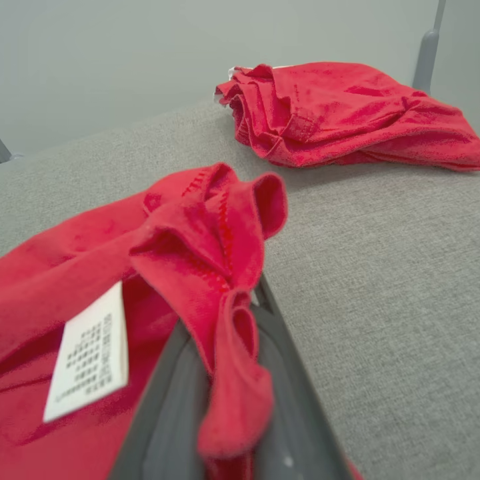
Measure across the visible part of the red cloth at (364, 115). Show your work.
Real size ≈ 16.3 cm
Endpoints: (233, 112), (464, 118)
Size in the image = √((464 - 233)² + (118 - 112)²) = 231 px
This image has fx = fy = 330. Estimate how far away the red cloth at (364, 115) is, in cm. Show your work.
Depth = focal length · real size / size in the image = 330 · 16.3 / 231 = 23.3 cm
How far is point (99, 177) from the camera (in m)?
0.287
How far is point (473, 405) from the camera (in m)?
0.127
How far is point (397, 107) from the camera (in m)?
0.213
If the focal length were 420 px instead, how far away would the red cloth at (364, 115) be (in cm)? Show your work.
Depth = focal length · real size / size in the image = 420 · 16.3 / 231 = 29.6 cm
